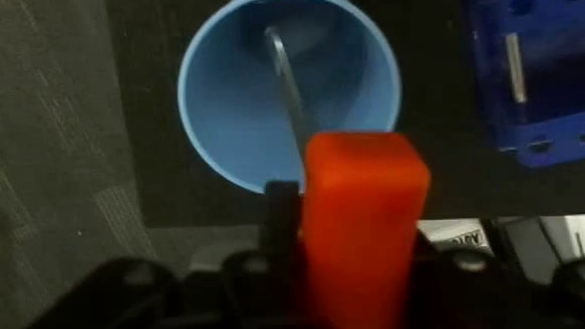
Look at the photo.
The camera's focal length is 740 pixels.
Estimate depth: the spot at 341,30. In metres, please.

0.366 metres

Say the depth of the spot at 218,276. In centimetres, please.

12.9 centimetres

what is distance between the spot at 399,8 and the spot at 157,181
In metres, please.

0.175 metres

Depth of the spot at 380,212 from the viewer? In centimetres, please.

13.0 centimetres

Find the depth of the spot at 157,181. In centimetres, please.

45.3 centimetres

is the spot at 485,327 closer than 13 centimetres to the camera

yep

